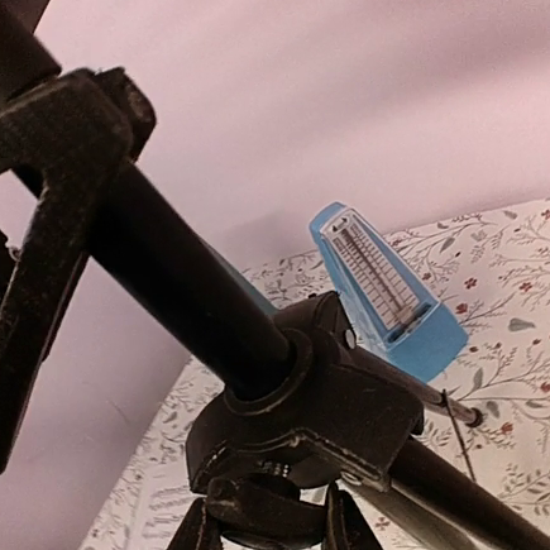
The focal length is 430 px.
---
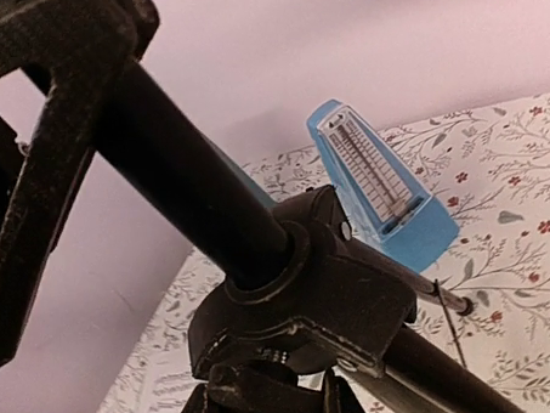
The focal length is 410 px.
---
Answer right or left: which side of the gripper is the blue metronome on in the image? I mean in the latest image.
right
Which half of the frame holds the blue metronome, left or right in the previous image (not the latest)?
right
